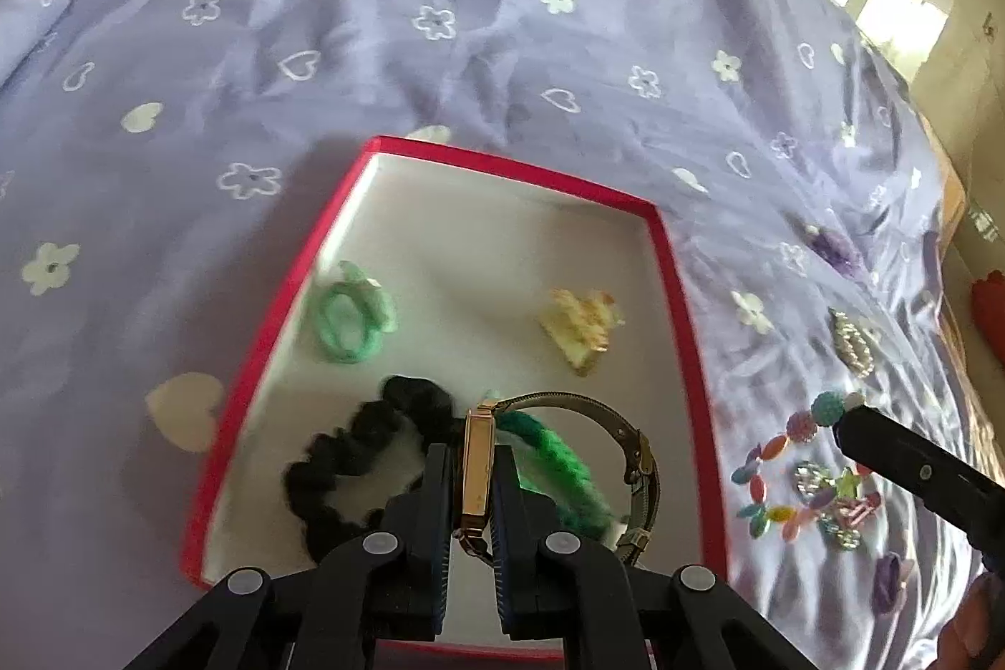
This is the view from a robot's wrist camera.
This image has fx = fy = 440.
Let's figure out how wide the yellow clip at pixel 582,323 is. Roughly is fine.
My estimate is 40 mm.
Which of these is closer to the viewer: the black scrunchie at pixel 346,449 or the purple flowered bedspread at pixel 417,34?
The nearer one is the black scrunchie.
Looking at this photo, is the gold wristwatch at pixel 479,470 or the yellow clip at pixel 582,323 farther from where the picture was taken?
The yellow clip.
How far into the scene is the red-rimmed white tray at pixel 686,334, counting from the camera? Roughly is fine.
About 230 mm.
